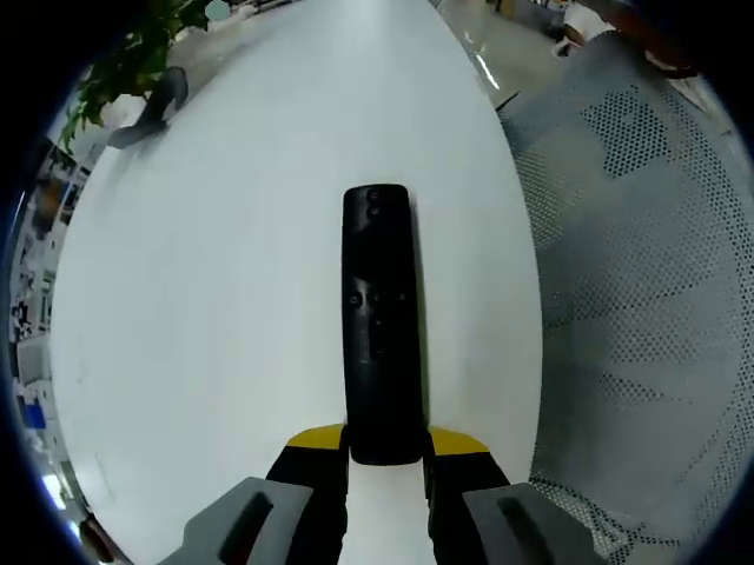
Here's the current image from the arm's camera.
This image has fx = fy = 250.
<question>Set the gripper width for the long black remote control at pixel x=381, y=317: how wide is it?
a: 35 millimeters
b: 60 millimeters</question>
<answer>a</answer>
